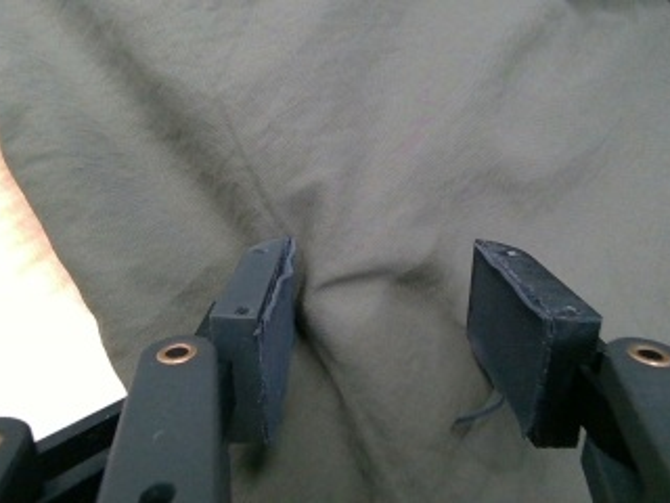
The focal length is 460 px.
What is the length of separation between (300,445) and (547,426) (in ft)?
0.168

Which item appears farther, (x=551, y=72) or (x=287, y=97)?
(x=551, y=72)

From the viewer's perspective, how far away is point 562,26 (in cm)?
19.1

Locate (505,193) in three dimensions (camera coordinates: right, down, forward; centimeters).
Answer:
(5.7, -1.9, 15.2)

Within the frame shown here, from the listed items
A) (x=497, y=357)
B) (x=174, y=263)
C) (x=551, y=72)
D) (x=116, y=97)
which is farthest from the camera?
(x=551, y=72)

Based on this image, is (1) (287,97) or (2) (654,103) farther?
(2) (654,103)

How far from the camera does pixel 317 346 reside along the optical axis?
0.362ft

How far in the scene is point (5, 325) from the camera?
0.389ft

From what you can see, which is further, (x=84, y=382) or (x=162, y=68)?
(x=162, y=68)

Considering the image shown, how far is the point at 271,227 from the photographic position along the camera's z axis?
0.126 meters

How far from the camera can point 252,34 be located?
0.525 ft

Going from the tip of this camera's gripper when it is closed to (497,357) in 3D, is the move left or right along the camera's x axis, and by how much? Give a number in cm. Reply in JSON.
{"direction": "right", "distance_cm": 2.0}

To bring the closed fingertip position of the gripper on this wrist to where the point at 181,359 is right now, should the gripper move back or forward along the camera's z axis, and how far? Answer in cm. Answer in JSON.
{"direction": "back", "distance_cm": 4.5}

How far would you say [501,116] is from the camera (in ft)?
0.540

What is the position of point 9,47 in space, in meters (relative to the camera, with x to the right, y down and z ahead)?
(-0.097, -0.061, 0.136)

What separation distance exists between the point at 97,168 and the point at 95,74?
0.040 metres

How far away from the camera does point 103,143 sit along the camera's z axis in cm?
12.7

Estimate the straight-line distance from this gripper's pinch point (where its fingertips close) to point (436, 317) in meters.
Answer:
0.019

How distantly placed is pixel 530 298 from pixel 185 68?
122 millimetres

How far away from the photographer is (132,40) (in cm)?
14.6

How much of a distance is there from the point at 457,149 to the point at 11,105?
131mm

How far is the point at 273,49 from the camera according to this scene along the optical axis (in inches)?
6.18

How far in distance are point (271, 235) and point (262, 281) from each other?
43 mm

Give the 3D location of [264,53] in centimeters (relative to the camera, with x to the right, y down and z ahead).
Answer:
(-2.4, -6.7, 15.5)

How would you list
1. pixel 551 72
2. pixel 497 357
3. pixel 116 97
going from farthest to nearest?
pixel 551 72
pixel 116 97
pixel 497 357

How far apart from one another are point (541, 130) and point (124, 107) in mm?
141

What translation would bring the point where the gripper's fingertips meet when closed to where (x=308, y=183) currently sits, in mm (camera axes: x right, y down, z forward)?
(-19, -27, 18)
